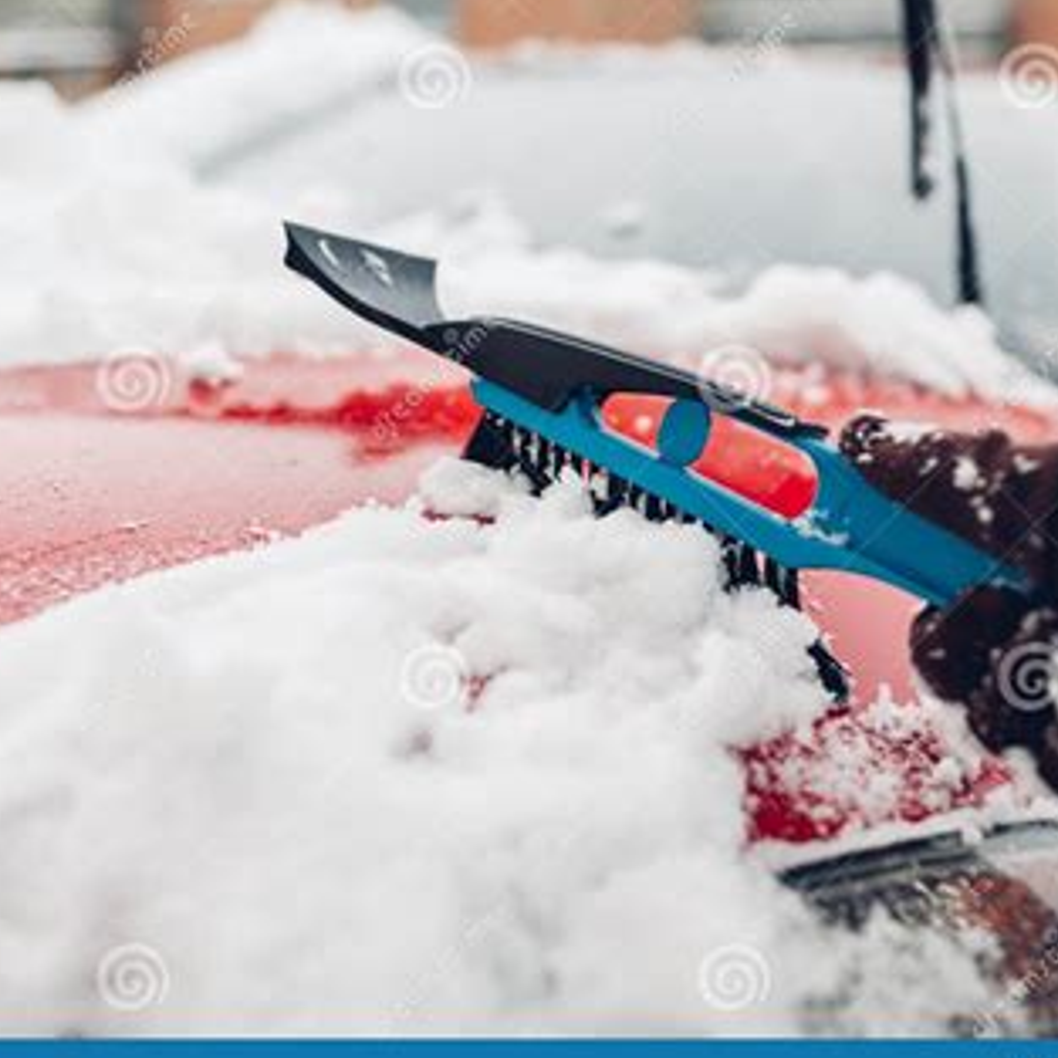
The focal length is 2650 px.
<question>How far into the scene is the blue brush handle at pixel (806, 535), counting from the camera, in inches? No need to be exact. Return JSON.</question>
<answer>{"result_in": 46}</answer>
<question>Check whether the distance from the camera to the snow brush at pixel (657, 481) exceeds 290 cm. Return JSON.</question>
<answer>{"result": false}</answer>
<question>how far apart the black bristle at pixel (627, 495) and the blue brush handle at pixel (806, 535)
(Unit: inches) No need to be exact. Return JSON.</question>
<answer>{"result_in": 4}</answer>
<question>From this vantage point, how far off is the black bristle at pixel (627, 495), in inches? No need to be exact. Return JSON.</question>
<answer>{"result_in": 47}</answer>
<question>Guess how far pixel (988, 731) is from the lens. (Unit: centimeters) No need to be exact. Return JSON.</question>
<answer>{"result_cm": 111}</answer>
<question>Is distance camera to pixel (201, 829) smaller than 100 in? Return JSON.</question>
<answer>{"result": true}</answer>
